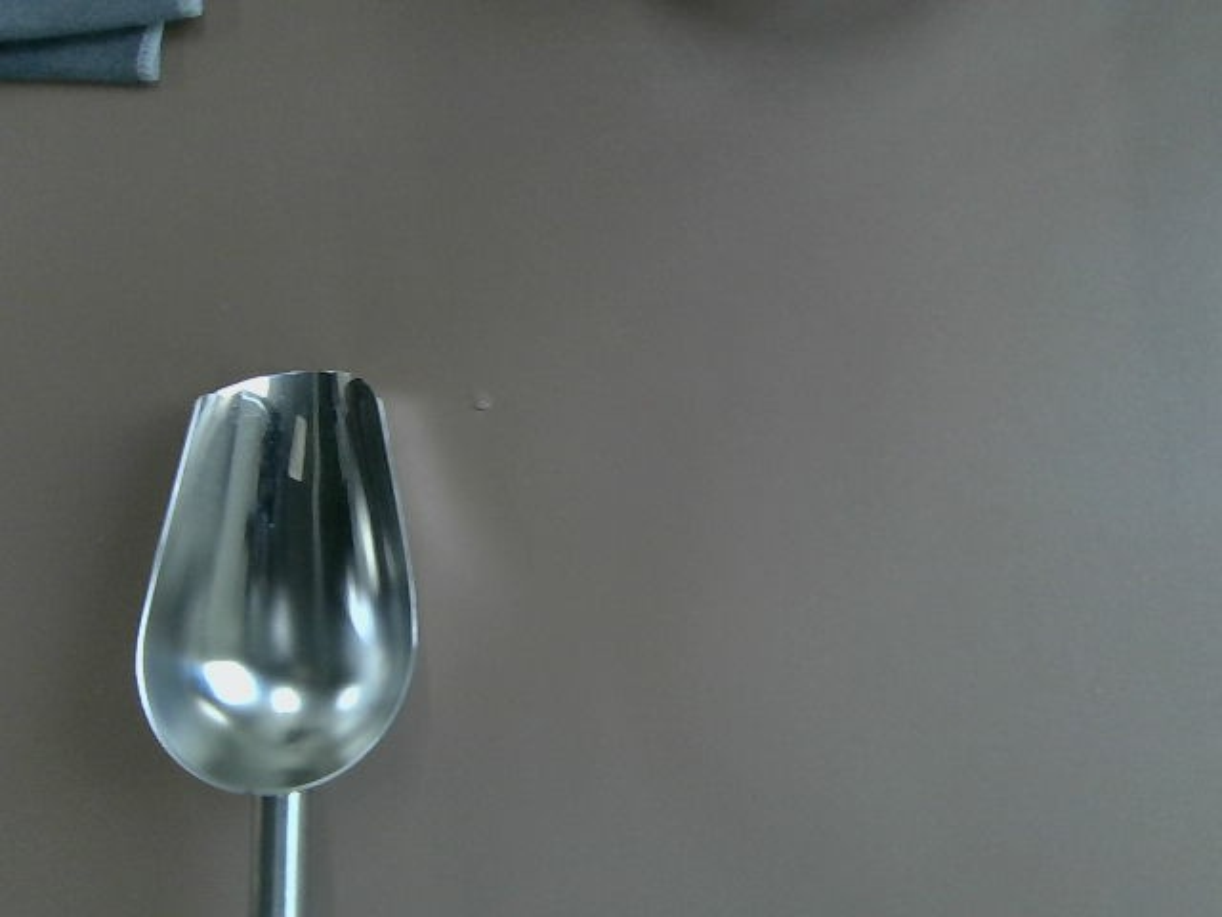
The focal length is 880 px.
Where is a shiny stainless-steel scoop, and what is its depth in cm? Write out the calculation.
Pixel: (277, 621)
Endpoints: (143, 609), (412, 669)
Size in the image = √((412 − 143)² + (669 − 609)²) = 276 px
Real size ≈ 10.0 cm
Distance from the camera = focal length × real size / size in the image = 880 × 10.0 / 276 = 31.9 cm
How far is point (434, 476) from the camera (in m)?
0.338
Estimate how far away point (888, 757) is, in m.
0.324
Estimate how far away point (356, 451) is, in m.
0.325
